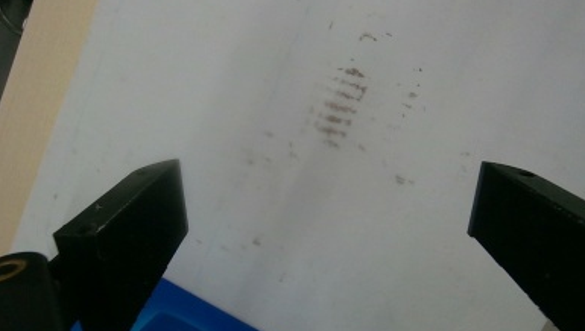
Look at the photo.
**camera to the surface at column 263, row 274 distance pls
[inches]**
roughly 12.4 in

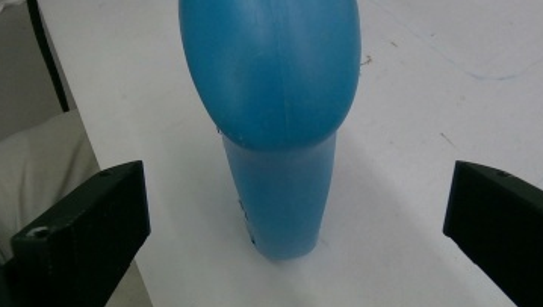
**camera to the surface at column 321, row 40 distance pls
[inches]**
roughly 3.2 in

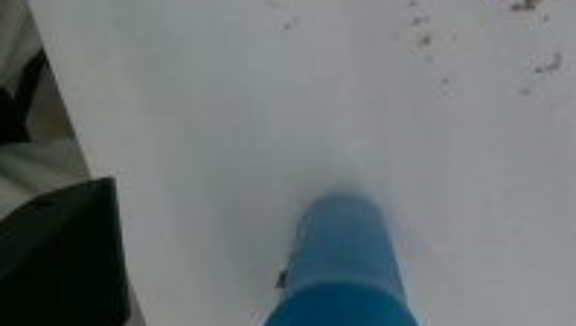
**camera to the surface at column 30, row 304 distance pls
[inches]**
roughly 3.1 in

